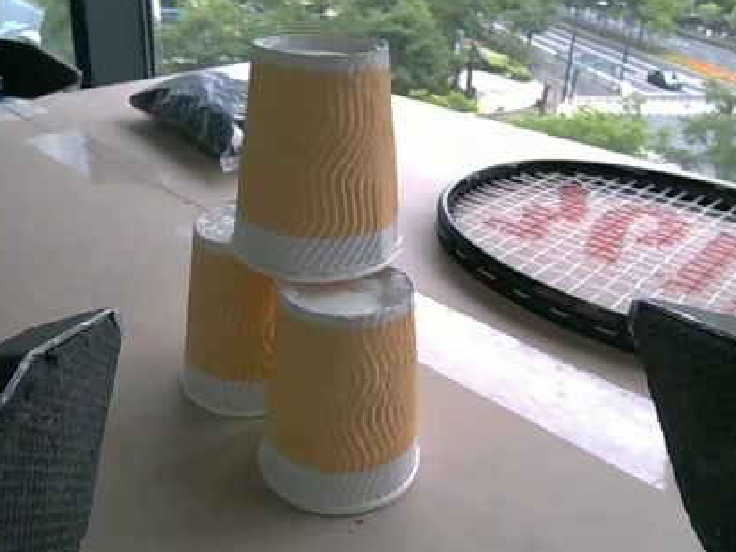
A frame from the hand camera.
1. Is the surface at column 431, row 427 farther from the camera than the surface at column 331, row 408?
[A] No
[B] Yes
[B]
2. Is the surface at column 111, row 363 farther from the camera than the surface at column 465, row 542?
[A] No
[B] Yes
[A]
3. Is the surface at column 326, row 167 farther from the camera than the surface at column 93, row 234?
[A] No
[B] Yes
[A]
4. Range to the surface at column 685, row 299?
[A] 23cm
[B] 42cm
[B]
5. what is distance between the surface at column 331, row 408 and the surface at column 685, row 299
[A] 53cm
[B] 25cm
[B]
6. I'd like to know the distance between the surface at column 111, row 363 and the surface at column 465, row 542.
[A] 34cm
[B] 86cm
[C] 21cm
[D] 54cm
[C]
